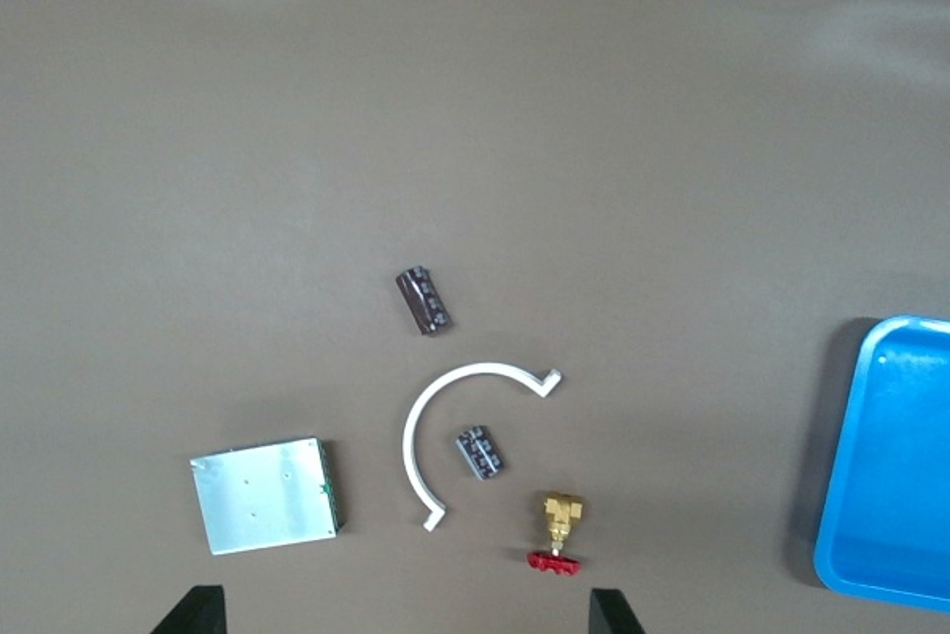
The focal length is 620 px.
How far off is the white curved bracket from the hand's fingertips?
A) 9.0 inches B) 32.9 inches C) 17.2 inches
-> C
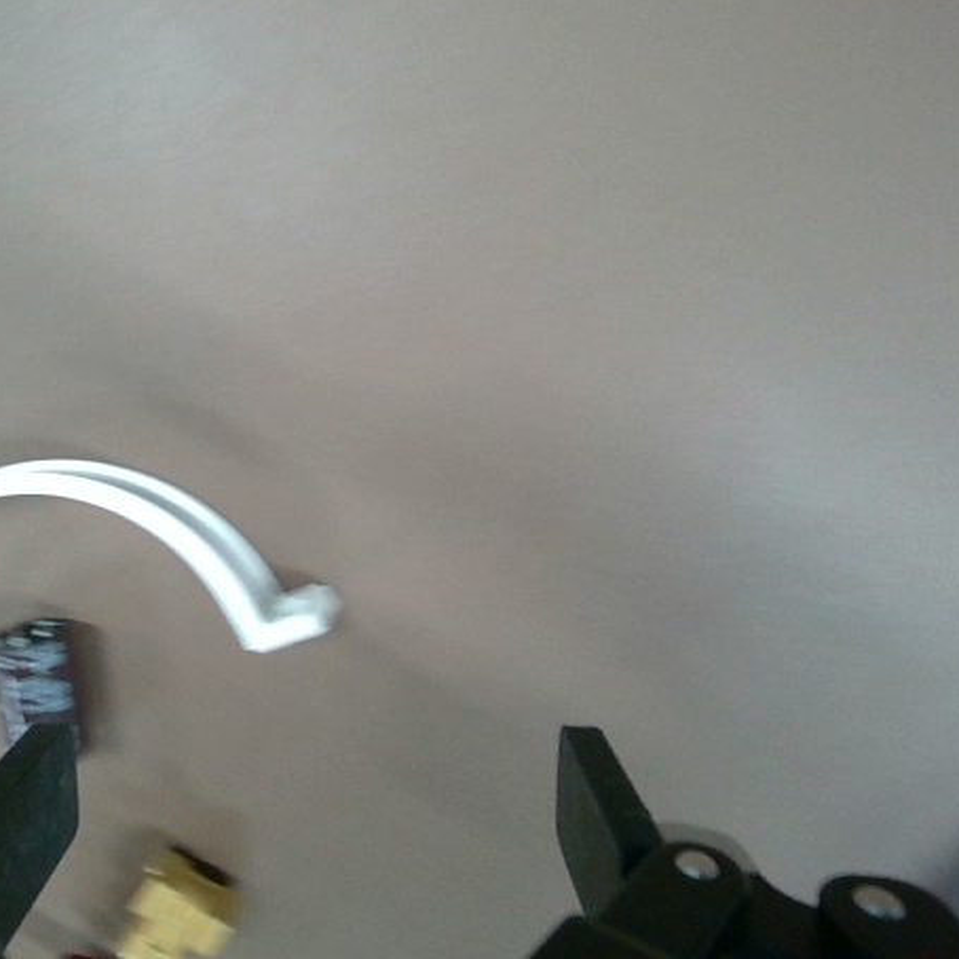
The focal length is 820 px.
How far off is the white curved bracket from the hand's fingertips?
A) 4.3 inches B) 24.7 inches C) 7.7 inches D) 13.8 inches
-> A
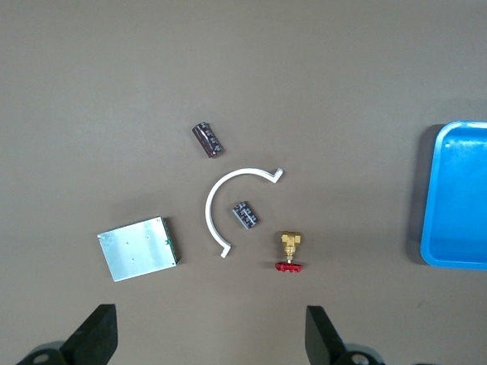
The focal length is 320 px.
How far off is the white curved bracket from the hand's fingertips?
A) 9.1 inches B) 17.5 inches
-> B
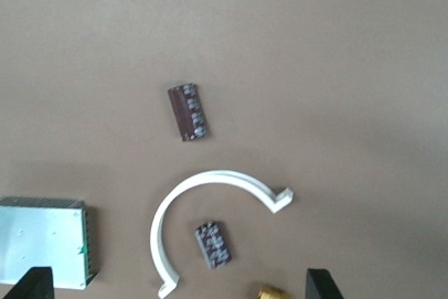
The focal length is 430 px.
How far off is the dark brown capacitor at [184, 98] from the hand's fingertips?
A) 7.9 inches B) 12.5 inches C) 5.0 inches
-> B
